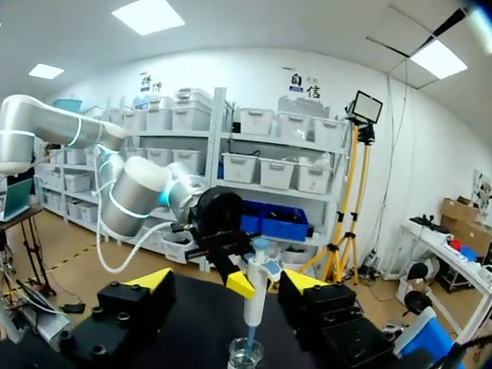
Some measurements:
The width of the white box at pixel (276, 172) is 25.6 centimetres.
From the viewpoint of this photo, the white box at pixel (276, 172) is 152.3 centimetres away.
